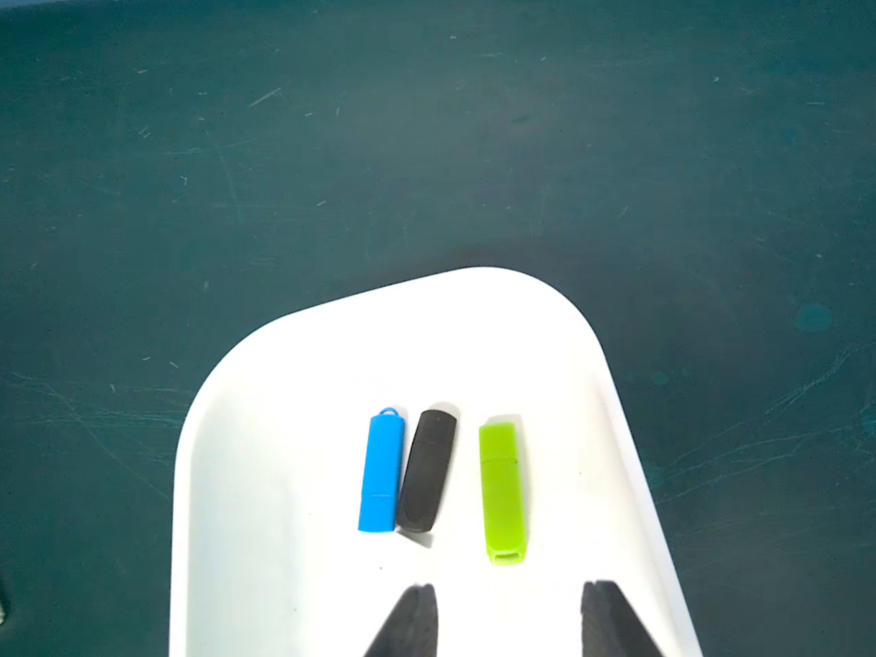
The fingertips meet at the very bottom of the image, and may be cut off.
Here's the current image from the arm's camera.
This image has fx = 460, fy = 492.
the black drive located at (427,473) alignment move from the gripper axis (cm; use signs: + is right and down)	-4, 6
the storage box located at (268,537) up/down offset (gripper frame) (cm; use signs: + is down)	7
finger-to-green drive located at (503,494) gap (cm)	13
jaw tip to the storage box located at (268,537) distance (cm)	15
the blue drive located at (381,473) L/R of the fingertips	left
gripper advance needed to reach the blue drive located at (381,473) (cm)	12
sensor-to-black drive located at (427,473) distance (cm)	23
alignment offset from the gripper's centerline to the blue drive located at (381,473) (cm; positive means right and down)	-6, 6
